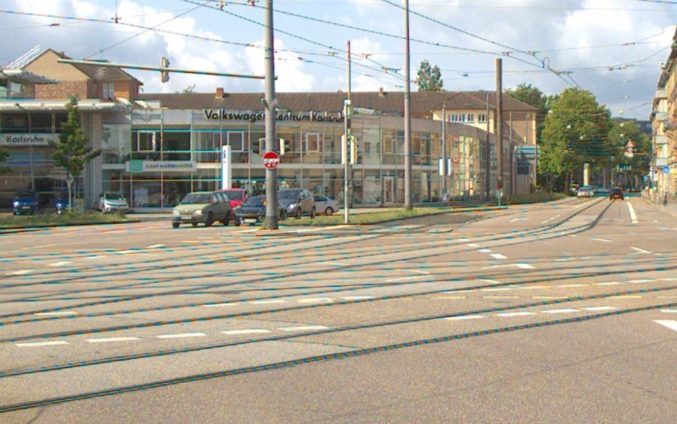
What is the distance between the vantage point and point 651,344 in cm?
1295

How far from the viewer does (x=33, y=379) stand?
10821 millimetres

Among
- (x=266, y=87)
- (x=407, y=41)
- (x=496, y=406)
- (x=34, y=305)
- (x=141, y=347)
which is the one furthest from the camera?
(x=407, y=41)

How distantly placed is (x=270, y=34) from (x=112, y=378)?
124 feet

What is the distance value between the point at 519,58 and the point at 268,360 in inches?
1234

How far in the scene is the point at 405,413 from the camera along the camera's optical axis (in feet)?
30.2

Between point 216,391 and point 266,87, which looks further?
point 266,87

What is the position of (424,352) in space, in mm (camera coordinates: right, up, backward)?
(837, -1294, -12550)

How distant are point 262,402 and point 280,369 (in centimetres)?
168

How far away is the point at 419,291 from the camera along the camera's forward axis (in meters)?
19.6

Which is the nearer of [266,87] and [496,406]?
[496,406]

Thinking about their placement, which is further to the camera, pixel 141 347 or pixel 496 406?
pixel 141 347

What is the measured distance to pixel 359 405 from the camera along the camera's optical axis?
9412mm

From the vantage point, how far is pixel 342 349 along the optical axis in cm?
1263

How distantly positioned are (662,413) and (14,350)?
655cm

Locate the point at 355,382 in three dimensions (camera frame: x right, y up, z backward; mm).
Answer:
(142, -1326, -10584)

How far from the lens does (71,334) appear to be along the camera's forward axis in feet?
47.5

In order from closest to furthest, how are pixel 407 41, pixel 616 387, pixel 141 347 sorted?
1. pixel 616 387
2. pixel 141 347
3. pixel 407 41

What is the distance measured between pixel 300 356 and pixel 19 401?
3087 mm

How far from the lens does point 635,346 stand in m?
12.8

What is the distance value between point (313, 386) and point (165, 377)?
1.27m

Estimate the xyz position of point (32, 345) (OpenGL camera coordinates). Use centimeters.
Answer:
(-306, -128, -1315)

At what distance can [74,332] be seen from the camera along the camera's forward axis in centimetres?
1457
